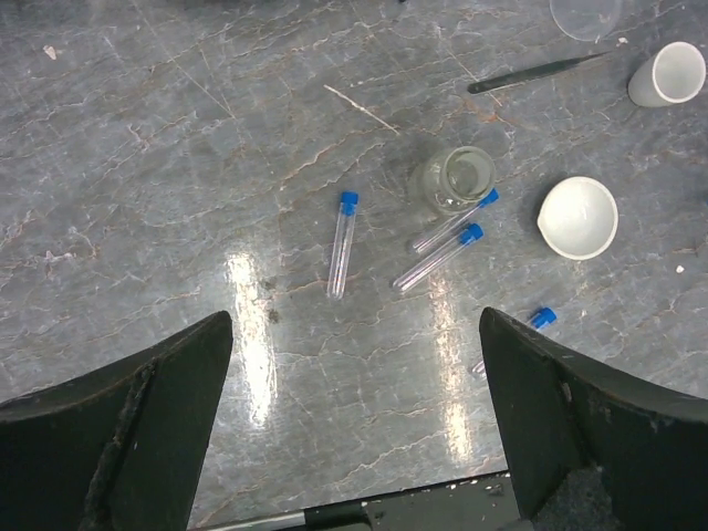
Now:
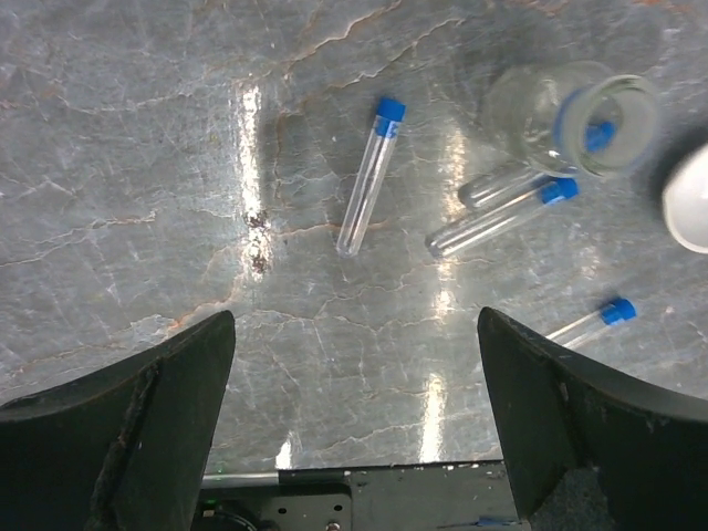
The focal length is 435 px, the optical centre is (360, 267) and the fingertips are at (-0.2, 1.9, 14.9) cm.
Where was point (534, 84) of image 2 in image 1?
[429, 167]
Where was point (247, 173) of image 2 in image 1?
[261, 252]
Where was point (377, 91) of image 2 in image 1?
[339, 190]
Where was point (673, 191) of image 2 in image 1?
[543, 222]
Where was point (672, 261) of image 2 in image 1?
[569, 275]
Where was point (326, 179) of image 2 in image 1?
[314, 249]
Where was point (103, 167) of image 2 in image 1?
[166, 260]
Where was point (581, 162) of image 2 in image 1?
[458, 196]
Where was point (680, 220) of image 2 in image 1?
[557, 240]
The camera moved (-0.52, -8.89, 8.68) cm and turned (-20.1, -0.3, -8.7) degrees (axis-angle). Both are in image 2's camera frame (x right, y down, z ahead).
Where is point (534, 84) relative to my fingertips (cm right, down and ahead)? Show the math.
In image 1: (429, 167)
Lens distortion: small
With the camera's turn undone = (429, 167) rotated by (20.1, 0.3, 8.7) degrees = (472, -1)
Shift in y = -1 - 84 = -85 px
Pixels from centre = -1 - 267 = -268 px
Depth = (focal length × move down - pixels from centre × move ahead) / shift = (435 × (-8.89) - (-268) × 8.68) / (-85) = (-3867.15 - (-2326.24)) / (-85) = -1540.91 / (-85) = 18.1 cm
Right of the camera ≈ 7.4 cm
Down from the camera ≈ -7.7 cm
Offset = (right, down, depth) - fingertips = (7.4, -7.7, 18.1) - (-0.2, 1.9, 14.9) = (7.6, -9.6, 3.2) cm
If I closed now, would that point be between the fingertips? no
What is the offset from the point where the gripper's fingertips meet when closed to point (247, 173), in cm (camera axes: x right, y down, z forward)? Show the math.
In image 1: (261, 252)
Lens distortion: small
With the camera's turn undone = (261, 252) rotated by (20.1, 0.3, 8.7) degrees = (271, 75)
Shift in y = 75 - 173 = -98 px
Pixels from centre = 75 - 267 = -192 px
Depth = (focal length × move down - pixels from centre × move ahead) / shift = (435 × (-8.89) - (-192) × 8.68) / (-98) = (-3867.15 - (-1666.56)) / (-98) = -2200.59 / (-98) = 22.5 cm
Right of the camera = (x - centre x) × depth / focal length = (247 - 360) × 22.5 / 435 = -5.8 cm
Down from the camera = (y - centre y) × depth / focal length = (173 - 267) × 22.5 / 435 = -4.9 cm
Offset = (right, down, depth) - fingertips = (-5.8, -4.9, 22.5) - (-0.2, 1.9, 14.9) = (-5.6, -6.8, 7.6) cm
If I closed now, would that point be between the fingertips? no
